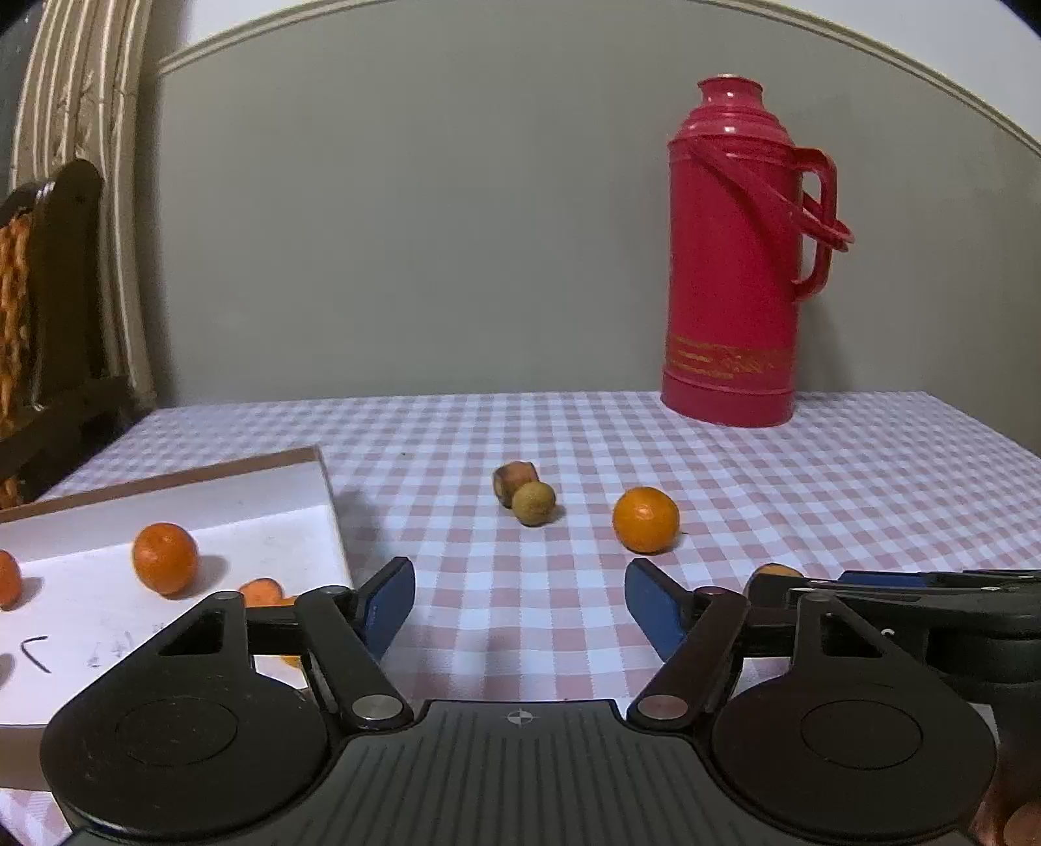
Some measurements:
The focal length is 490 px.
depth of the orange near (x=645, y=518)
(Unit: cm) Number only. Answer: 25.4
Could you tell me whether the small brown fruit near (x=533, y=500) would fit into a gap 4 centimeters wide? Answer: Yes.
How far off is the small brownish round fruit near (x=261, y=591) from whoever took this picture? (Unit: cm) Number only. Answer: 19.3
